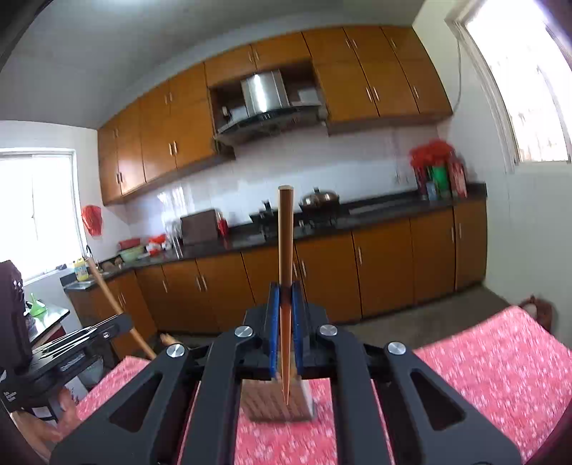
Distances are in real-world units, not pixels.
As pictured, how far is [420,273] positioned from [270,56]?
2111mm

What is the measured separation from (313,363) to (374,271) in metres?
1.51

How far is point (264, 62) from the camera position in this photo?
1.45 m

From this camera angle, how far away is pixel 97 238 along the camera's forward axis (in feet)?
5.84

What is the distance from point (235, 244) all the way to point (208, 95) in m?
1.30

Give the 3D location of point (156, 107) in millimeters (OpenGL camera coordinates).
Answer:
(-1267, 1219, -1635)

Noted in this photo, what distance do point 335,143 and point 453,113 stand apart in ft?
3.89

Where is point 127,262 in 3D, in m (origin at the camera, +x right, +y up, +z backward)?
(-1.737, -0.329, -1.961)

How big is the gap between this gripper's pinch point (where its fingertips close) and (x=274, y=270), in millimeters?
1410

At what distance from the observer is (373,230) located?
137.9 cm

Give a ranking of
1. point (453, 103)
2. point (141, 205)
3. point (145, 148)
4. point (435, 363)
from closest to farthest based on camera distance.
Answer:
point (435, 363) < point (453, 103) < point (145, 148) < point (141, 205)

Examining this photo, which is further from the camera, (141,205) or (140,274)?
(141,205)

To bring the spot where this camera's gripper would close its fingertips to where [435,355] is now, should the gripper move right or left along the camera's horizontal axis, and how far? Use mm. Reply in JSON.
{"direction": "right", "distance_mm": 339}

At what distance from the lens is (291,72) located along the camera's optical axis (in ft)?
5.20

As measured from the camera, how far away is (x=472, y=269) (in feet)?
4.26

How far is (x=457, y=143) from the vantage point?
1415 mm

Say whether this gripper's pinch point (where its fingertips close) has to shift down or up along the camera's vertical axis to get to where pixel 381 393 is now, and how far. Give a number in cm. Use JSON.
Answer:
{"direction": "down", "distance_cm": 1.8}

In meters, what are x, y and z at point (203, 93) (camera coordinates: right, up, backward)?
(-0.719, 1.213, -1.558)

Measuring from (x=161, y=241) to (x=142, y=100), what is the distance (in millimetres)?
1576

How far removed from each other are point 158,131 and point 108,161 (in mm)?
843

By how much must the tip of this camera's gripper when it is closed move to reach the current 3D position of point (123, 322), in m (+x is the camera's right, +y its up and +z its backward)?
(-0.169, -0.056, -0.039)

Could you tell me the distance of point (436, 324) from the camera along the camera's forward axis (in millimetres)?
1179

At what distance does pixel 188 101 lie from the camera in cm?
158.7

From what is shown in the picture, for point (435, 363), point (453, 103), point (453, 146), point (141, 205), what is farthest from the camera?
point (141, 205)

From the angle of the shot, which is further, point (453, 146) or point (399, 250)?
point (453, 146)

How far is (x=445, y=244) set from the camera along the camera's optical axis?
1308 mm
